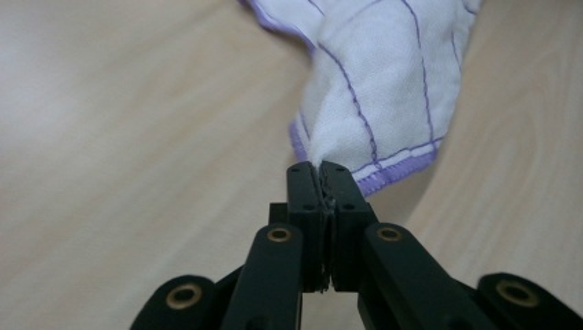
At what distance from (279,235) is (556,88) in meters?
0.236

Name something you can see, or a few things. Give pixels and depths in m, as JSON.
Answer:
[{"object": "cloth", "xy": [374, 83], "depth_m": 0.138}]

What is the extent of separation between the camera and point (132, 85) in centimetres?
18.9

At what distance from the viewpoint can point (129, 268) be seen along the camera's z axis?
5.19 inches

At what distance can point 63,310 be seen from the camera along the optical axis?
0.401 ft

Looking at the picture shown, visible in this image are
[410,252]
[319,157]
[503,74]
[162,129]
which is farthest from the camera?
[503,74]

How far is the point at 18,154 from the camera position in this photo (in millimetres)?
159

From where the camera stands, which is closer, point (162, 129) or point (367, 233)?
point (367, 233)

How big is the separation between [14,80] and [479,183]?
0.286 m

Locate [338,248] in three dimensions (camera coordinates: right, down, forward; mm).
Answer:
(12, 22, 78)

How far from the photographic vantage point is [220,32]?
220 millimetres

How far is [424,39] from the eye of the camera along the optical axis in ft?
0.535

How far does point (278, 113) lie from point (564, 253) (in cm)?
16.3

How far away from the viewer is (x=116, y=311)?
0.123 metres

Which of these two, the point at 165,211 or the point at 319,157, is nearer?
the point at 319,157

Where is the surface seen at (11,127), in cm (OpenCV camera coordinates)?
(-15.9, -2.2, 16.8)

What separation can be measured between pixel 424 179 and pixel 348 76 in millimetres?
71

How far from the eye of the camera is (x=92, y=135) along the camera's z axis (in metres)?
0.168
